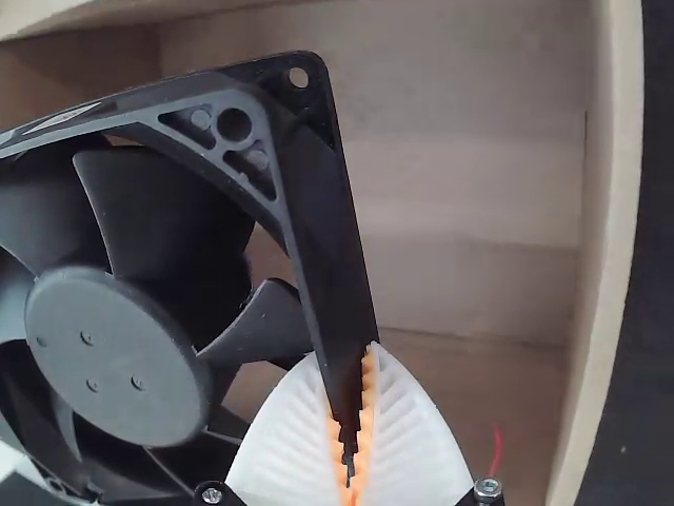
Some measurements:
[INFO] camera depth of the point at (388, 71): 0.19 metres
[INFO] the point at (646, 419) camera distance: 0.19 metres
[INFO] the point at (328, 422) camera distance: 0.12 metres
